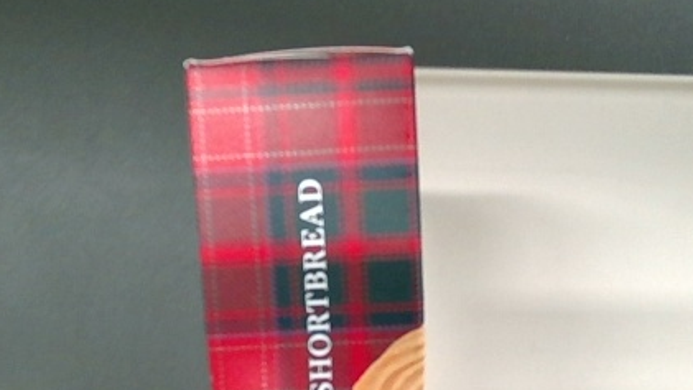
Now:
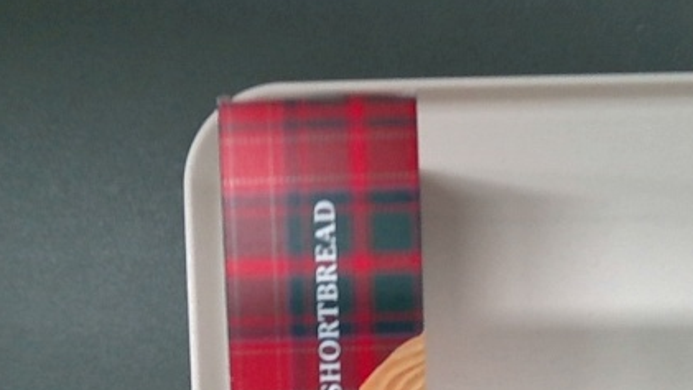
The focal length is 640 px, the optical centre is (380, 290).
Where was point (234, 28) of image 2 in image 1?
[282, 25]
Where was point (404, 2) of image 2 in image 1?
[403, 13]
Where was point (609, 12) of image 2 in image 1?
[545, 28]
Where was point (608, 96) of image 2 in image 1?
[541, 87]
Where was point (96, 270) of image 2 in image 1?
[178, 196]
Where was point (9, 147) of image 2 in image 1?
[114, 104]
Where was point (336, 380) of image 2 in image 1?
moved
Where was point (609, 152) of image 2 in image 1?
[541, 126]
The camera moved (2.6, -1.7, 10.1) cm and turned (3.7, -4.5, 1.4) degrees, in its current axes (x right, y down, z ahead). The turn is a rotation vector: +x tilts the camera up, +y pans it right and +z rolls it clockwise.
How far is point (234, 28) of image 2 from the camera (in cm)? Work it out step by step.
Same point in image 1: (282, 25)
Lens distortion: small
Without the rotation = (282, 25) rotated by (-3.7, 4.5, -1.4) degrees = (329, 76)
Shift in x = 329 - 234 = 95 px
Pixels from centre = 329 - 380 = -51 px
Depth = (focal length * move right - pixels from centre * move ahead) / shift = (640 * 2.6 - (-51) * 10.1) / 95 = (1664 - (-515.1)) / 95 = 2179.1 / 95 = 22.9 cm
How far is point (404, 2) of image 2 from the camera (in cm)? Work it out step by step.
Same point in image 1: (403, 13)
Lens distortion: small
Without the rotation = (403, 13) rotated by (-3.7, 4.5, -1.4) degrees = (446, 58)
Shift in y = 58 - 2 = 56 px
Pixels from centre = 58 - 290 = -232 px
Depth = (focal length * move down - pixels from centre * move ahead) / shift = (640 * (-1.7) - (-232) * 10.1) / 56 = (-1088 - (-2343.2)) / 56 = 1255.2 / 56 = 22.4 cm
